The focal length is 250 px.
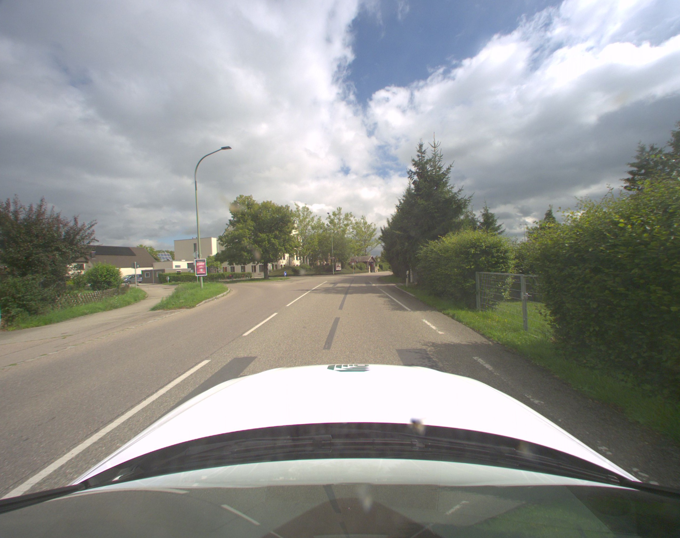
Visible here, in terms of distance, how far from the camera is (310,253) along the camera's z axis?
5558 centimetres

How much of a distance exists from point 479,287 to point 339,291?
323 inches

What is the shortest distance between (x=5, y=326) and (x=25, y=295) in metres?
1.24

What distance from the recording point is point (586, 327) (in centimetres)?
382

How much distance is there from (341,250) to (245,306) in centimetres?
3743

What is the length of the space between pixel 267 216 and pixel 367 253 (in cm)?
4162

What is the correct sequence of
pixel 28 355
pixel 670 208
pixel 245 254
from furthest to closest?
pixel 245 254 > pixel 28 355 > pixel 670 208

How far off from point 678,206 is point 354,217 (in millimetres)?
53848

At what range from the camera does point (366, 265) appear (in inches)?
2246

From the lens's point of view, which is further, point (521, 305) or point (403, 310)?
point (403, 310)

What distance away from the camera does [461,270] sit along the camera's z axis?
8743 mm

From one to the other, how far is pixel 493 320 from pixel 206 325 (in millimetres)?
7950

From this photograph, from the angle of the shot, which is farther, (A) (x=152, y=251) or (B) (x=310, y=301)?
(A) (x=152, y=251)

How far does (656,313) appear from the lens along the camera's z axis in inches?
107

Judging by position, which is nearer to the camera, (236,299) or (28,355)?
(28,355)

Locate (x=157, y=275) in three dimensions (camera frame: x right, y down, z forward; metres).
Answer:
(-35.43, 1.42, 48.02)

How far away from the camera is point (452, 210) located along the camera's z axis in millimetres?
13923

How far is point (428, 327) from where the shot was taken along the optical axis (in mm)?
6104

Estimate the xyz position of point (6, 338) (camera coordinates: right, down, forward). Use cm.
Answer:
(-977, 203, 735)

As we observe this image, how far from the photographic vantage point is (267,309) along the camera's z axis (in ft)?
30.7

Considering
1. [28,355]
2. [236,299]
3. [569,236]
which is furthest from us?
[236,299]

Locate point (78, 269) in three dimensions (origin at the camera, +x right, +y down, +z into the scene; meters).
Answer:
(-12.08, 0.09, 11.55)

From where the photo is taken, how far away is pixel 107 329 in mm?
7102
